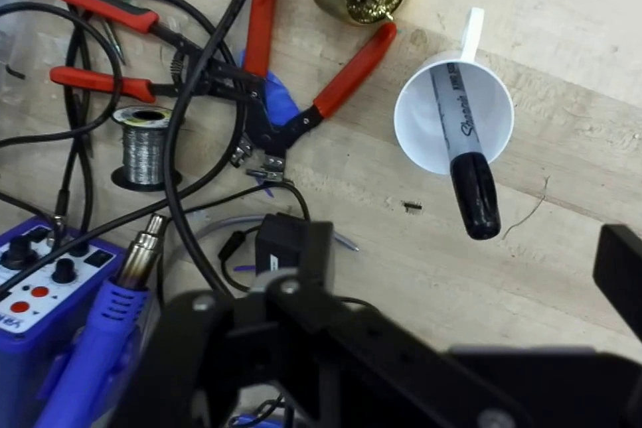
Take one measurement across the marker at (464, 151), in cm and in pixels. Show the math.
True span ~ 1.9 cm
Edge pixels: (449, 155), (480, 147)
Span in the image = sqrt((480 - 449)**2 + (155 - 147)**2) = 32 px
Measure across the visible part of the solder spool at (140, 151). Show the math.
True span ~ 6.8 cm
Edge pixels: (139, 191), (142, 105)
Span in the image = sqrt((142 - 139)**2 + (191 - 105)**2) = 86 px
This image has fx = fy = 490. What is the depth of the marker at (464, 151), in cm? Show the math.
Depth = focal length * true span / span in the image = 490 * 1.9 / 32 = 29.1 cm
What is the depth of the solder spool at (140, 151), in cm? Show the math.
Depth = focal length * true span / span in the image = 490 * 6.8 / 86 = 38.7 cm
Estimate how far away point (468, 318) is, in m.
0.45
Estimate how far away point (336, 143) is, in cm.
40.1
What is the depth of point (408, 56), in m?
0.37
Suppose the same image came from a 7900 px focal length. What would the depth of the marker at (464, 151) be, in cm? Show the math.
Depth = focal length * true span / span in the image = 7900 * 1.9 / 32 = 469.1 cm
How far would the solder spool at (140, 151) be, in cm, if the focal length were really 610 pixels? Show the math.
Depth = focal length * true span / span in the image = 610 * 6.8 / 86 = 48.2 cm
